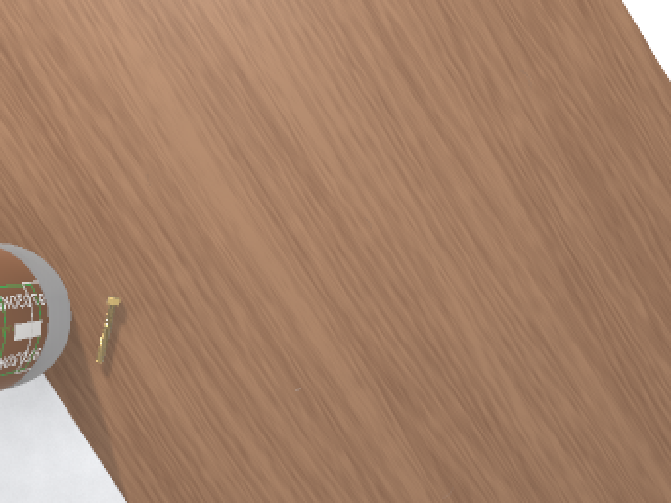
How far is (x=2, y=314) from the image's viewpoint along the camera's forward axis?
0.641 feet

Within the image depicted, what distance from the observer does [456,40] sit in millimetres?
221

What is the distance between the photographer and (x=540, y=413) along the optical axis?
21.3 cm

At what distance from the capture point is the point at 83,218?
23.5 cm

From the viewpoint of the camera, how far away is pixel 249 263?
0.745 feet

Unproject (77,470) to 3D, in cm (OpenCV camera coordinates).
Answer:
(-11.0, 9.5, 23.4)

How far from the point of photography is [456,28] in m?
0.221

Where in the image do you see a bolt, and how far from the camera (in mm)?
(106, 327), 229 mm

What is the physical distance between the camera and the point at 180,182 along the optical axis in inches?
9.10

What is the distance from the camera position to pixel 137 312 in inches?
9.11

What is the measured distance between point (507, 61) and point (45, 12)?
194mm

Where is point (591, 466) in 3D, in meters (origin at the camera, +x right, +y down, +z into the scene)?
(0.111, 0.093, 0.210)

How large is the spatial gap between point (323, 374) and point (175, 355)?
64mm
